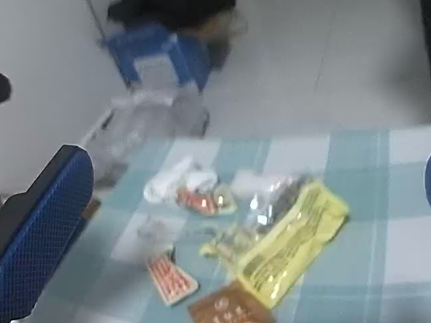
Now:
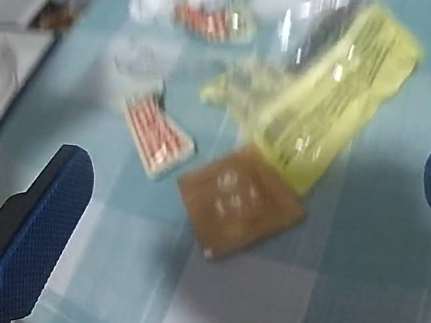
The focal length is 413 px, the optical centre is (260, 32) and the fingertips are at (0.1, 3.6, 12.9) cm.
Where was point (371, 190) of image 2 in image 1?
[318, 302]
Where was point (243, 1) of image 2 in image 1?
[226, 186]
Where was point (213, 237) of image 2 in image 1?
out of view
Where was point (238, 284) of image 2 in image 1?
out of view
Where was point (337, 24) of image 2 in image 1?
[290, 196]
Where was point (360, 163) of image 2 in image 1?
[310, 286]
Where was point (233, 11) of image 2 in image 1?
[219, 194]
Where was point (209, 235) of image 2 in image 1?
out of view
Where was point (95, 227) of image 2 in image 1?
out of view
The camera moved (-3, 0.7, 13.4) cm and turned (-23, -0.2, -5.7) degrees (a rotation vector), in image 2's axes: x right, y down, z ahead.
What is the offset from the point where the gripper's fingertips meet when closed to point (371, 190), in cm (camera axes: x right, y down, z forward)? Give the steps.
Same point in image 1: (318, 302)
Lens distortion: too large to triangulate
Depth by eye ≈ 21.5 cm
Right of the camera ≈ 6.3 cm
Down from the camera ≈ 8.9 cm
Offset = (right, down, depth) - fingertips = (6.3, 8.9, 21.5) - (0.1, 3.6, 12.9) = (6.2, 5.3, 8.6) cm
Would closing now pinch that exact spot? no
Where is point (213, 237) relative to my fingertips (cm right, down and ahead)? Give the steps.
Same point in image 1: out of view, so can't triangulate
Depth by eye ≈ 21.1 cm
Right of the camera ≈ -2.7 cm
Down from the camera ≈ 11.5 cm
Offset = (right, down, depth) - fingertips = (-2.7, 11.5, 21.1) - (0.1, 3.6, 12.9) = (-2.8, 7.9, 8.2) cm
Would closing now pinch that exact spot? no
